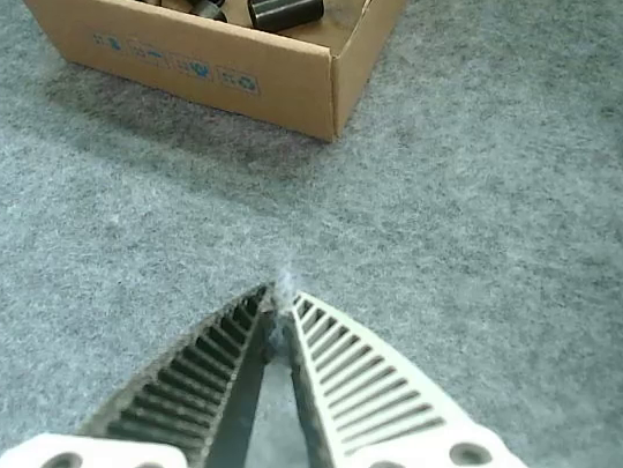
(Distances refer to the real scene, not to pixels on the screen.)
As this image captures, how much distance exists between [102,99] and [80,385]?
0.439ft

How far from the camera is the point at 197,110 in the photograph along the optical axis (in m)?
0.242

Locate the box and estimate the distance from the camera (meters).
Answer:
[217, 61], 0.211 meters

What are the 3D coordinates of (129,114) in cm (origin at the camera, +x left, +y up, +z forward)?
(8.6, 5.6, 24.2)

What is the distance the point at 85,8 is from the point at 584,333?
0.234 m

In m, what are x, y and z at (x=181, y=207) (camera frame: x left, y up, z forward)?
(0.055, 0.011, 0.218)

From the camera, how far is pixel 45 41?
27.0 centimetres

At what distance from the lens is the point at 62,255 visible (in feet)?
0.691

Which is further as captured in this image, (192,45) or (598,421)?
(192,45)

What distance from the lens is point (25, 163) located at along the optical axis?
0.232 metres

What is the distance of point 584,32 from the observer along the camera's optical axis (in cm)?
25.4

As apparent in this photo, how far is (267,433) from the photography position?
0.576 feet

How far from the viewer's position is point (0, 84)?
10.06 inches

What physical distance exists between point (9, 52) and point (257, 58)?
155 millimetres

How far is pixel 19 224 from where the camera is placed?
218 millimetres

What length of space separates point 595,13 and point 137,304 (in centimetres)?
25.5

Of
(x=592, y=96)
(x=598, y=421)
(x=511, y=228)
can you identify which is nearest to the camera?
(x=598, y=421)

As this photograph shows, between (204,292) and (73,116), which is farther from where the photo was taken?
(73,116)
